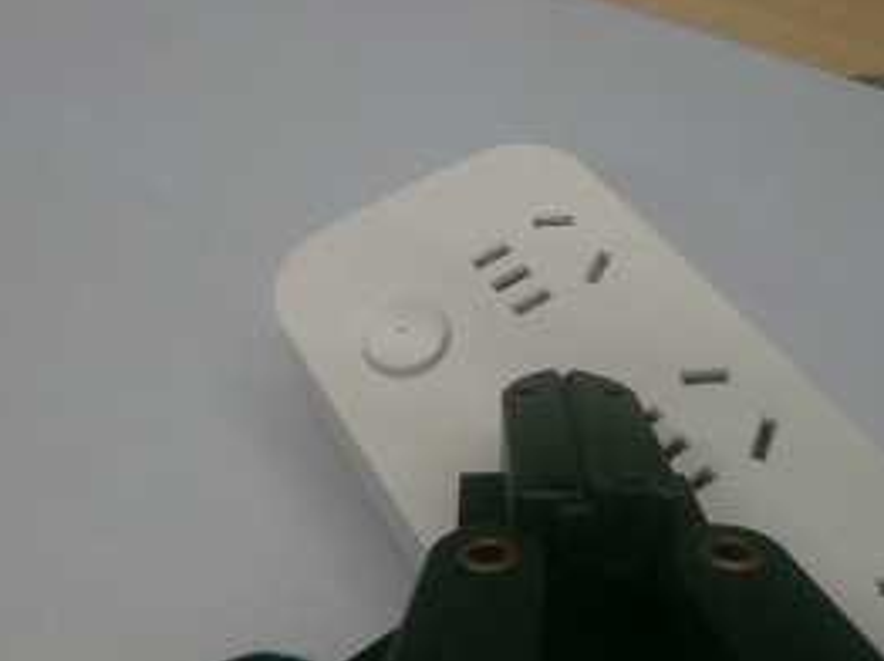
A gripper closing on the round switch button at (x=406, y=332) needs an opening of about 1.4 centimeters.
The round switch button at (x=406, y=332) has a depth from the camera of 12.3 centimeters.
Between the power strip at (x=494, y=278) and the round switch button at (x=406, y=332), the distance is 1.9 centimeters.
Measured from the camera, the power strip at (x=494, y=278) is 13.1 centimeters away.
